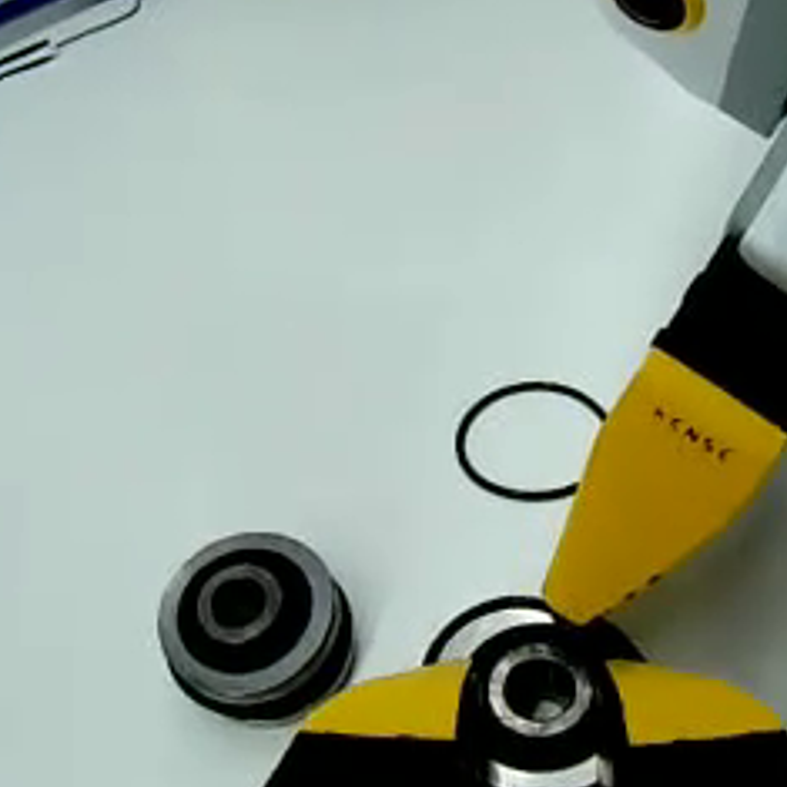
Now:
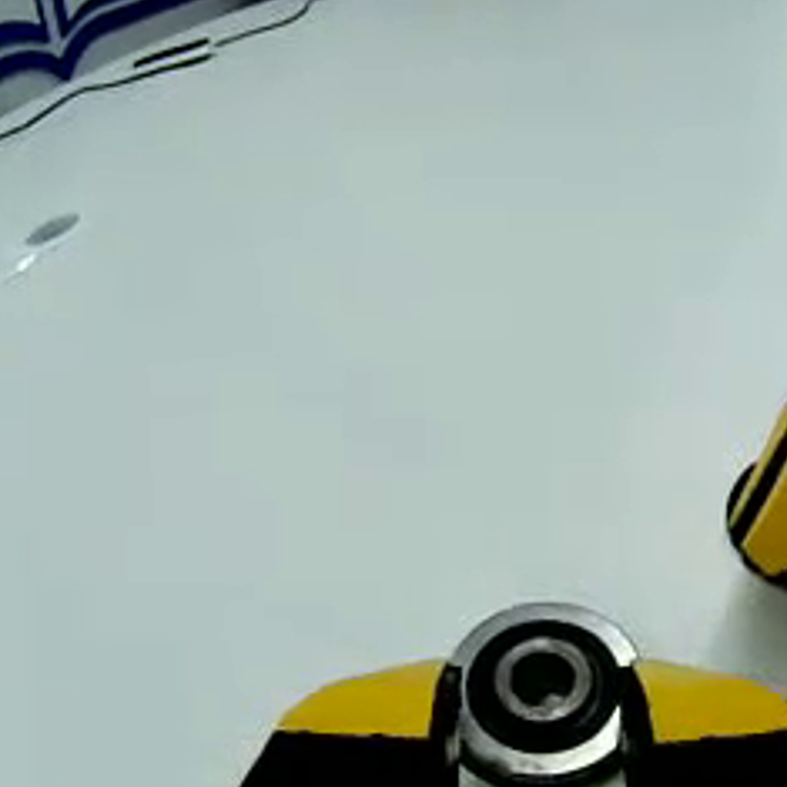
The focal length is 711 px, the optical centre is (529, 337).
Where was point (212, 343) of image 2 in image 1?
[16, 329]
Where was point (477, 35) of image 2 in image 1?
[297, 16]
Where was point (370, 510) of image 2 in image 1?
[130, 466]
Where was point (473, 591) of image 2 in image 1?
[212, 532]
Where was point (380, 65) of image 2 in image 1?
[201, 53]
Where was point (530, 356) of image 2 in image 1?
[287, 313]
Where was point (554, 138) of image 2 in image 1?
[347, 108]
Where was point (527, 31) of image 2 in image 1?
[346, 9]
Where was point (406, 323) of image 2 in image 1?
[181, 293]
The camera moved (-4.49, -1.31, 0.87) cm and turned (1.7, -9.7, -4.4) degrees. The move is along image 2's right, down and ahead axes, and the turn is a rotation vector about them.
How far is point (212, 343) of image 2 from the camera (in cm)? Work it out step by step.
Same point in image 1: (16, 329)
Lens distortion: too large to triangulate
Depth by eye ≈ 27.4 cm
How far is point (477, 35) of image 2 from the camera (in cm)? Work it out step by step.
Same point in image 1: (297, 16)
Lens distortion: too large to triangulate
Depth by eye ≈ 65.9 cm
